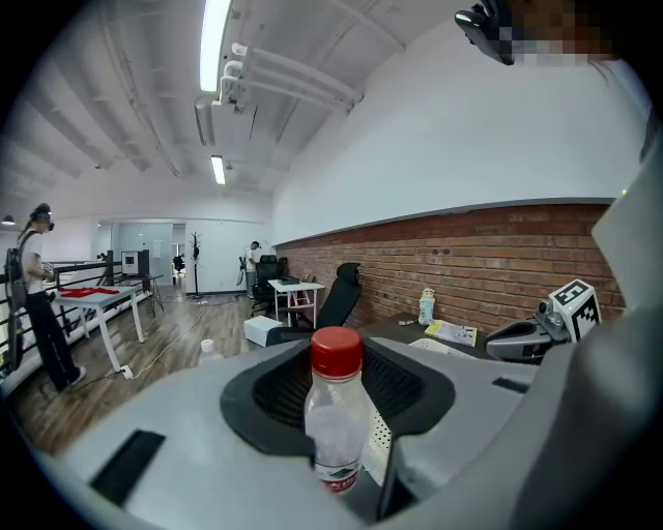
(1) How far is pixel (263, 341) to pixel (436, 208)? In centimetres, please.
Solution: 214.3
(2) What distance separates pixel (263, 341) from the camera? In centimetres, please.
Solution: 172.7
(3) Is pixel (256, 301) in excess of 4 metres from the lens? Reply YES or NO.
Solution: NO
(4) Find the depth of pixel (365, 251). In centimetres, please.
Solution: 142.3
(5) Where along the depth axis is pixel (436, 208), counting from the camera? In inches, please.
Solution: 29.6
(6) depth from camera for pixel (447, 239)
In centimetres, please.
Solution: 82.0
